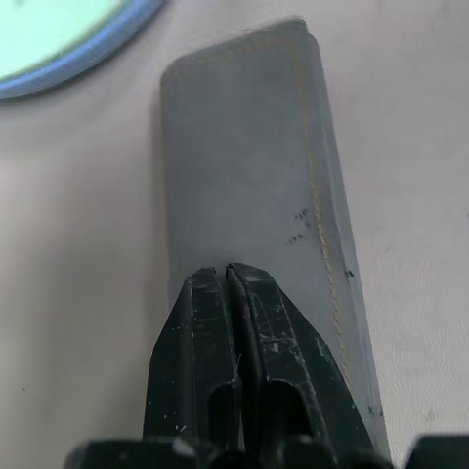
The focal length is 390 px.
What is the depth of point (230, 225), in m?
0.11
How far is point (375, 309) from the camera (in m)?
0.11
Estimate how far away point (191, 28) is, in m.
0.16
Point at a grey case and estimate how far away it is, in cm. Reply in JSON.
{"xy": [255, 192], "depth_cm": 10.9}
